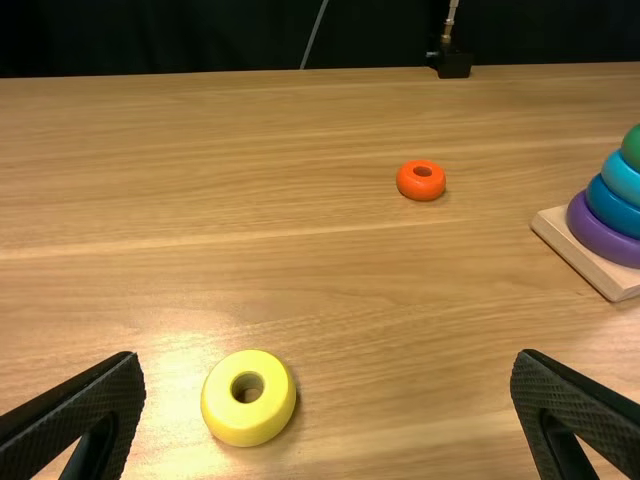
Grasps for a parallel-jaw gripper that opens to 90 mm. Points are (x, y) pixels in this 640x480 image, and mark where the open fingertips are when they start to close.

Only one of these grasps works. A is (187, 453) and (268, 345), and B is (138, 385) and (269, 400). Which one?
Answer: A

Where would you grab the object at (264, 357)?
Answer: [[182, 427], [312, 384]]

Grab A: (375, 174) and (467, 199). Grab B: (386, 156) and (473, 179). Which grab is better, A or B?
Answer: A

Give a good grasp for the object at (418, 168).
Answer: [[384, 179], [455, 193]]

